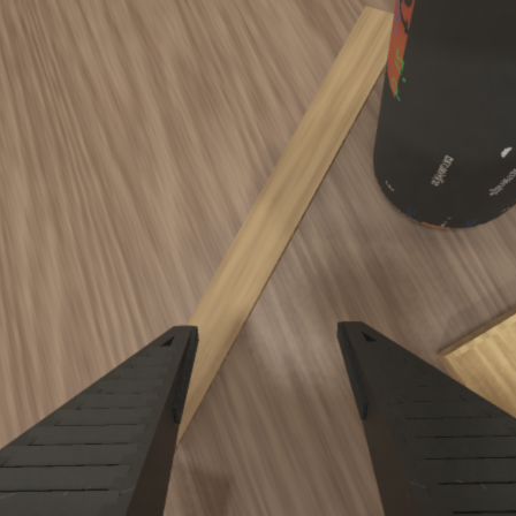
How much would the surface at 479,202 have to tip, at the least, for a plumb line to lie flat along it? 0 degrees
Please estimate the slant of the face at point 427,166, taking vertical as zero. 0 degrees
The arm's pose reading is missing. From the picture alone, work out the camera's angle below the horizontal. 74 degrees
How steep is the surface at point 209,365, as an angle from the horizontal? 0 degrees
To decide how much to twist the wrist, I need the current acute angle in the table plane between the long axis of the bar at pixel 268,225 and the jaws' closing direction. 59 degrees
